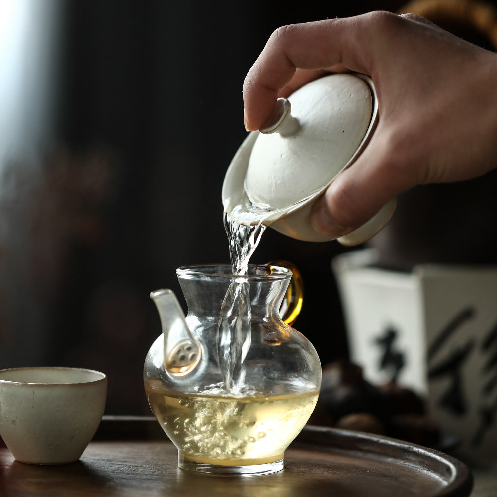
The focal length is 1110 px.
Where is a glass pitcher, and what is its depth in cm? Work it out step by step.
Pixel: (231, 369)
Opposite edges: (230, 266), (231, 473)
Size in the image = √((231 − 230)² + (473 − 266)²) = 207 px
Real size ≈ 10.5 cm
Distance from the camera = focal length × real size ÷ size in the image = 1110 × 10.5 ÷ 207 = 56.3 cm
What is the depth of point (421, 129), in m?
0.54
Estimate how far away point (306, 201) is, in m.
0.56
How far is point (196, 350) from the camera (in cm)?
55.2
